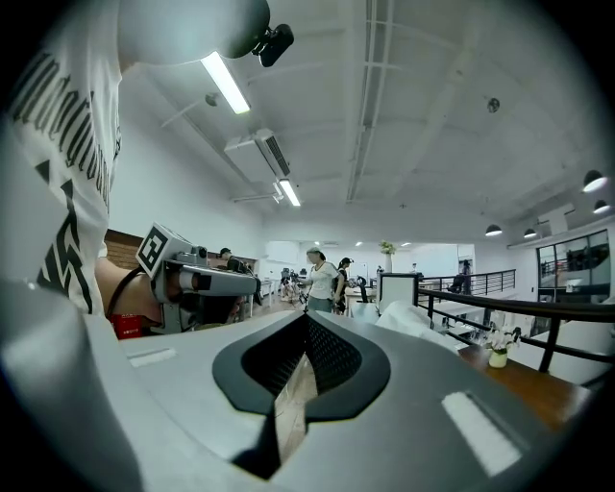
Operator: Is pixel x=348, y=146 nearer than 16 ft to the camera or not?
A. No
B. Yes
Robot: B
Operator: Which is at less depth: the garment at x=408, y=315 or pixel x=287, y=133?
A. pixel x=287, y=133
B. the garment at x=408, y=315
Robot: B
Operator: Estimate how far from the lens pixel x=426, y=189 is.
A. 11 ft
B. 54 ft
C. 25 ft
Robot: A
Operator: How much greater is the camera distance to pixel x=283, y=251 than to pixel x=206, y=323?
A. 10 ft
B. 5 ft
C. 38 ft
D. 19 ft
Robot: D
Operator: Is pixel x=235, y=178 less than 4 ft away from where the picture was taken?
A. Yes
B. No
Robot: B
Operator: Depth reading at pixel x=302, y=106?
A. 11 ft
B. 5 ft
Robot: B
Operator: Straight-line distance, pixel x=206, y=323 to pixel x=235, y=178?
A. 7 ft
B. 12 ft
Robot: B
